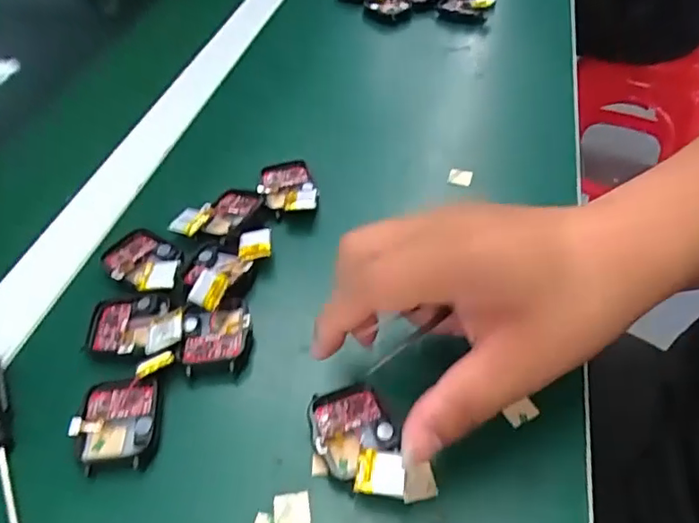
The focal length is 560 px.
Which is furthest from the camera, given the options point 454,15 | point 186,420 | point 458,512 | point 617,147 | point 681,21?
point 617,147

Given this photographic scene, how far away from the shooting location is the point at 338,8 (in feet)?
1.904

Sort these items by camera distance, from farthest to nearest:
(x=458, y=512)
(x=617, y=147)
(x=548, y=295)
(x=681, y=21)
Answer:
(x=617, y=147), (x=681, y=21), (x=458, y=512), (x=548, y=295)

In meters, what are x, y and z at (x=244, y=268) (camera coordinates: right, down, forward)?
(-0.061, 0.004, 0.325)

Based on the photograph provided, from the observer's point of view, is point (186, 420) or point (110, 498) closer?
point (110, 498)

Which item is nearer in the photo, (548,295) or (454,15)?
(548,295)

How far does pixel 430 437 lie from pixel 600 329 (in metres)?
0.082

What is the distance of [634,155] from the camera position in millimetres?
1502

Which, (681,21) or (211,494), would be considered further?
(681,21)

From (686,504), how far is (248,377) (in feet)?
0.765

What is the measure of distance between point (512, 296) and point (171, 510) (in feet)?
0.572

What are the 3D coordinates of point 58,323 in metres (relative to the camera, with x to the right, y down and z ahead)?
(-0.166, 0.036, 0.318)

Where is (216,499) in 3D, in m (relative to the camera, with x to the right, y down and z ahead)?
(-0.060, 0.107, 0.250)

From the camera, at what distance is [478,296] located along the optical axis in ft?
0.725

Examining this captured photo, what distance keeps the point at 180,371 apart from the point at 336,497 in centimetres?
10.1

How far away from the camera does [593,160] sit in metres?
1.481

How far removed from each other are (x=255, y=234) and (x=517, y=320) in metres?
0.176

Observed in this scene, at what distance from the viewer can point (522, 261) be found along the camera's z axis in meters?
0.221

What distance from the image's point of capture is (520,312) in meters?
0.220

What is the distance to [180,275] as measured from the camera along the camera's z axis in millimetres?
322

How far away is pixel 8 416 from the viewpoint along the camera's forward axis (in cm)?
27.1

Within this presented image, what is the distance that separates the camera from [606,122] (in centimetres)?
148.3

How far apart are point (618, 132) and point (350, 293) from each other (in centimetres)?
149.6
